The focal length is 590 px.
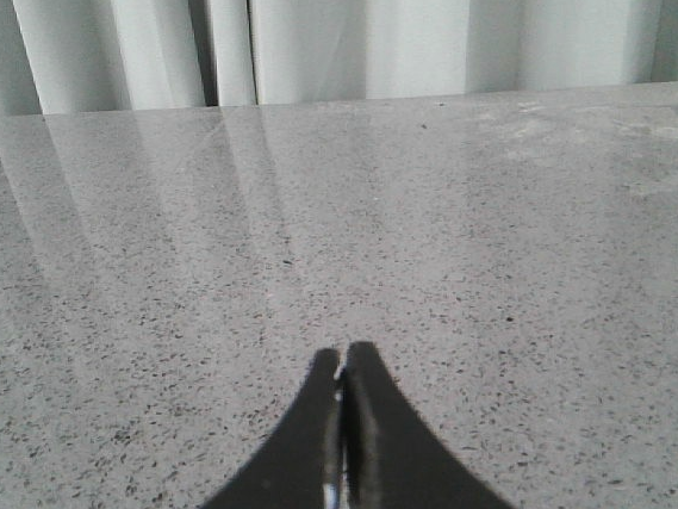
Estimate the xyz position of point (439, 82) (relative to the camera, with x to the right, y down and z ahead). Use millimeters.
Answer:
(108, -185, 627)

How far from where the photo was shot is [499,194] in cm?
39.2

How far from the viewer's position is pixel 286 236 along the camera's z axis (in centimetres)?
36.0

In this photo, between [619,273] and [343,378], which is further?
[619,273]

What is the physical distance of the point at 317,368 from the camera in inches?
4.06

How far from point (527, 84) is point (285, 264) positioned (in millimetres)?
427

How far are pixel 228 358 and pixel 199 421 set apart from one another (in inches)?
1.47

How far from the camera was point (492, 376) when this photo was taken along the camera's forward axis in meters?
0.237

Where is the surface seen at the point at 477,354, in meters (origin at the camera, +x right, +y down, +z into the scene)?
(0.058, 0.042, 0.250)

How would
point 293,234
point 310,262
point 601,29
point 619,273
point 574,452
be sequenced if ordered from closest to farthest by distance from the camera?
1. point 574,452
2. point 619,273
3. point 310,262
4. point 293,234
5. point 601,29

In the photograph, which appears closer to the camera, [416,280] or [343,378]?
[343,378]

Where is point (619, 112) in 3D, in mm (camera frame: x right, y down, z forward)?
(252, -128, 527)

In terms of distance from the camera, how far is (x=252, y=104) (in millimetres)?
658

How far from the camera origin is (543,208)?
36.9cm

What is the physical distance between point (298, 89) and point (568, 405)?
1.661 ft

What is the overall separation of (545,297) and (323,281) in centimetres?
11.1

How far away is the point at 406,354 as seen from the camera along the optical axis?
25.3 centimetres

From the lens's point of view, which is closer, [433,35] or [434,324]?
[434,324]

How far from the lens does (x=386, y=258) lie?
327 mm

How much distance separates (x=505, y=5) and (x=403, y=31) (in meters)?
0.106

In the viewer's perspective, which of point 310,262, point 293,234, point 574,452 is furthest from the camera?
point 293,234

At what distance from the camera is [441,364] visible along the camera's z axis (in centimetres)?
24.6

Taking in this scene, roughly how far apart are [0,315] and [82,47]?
1.500 ft
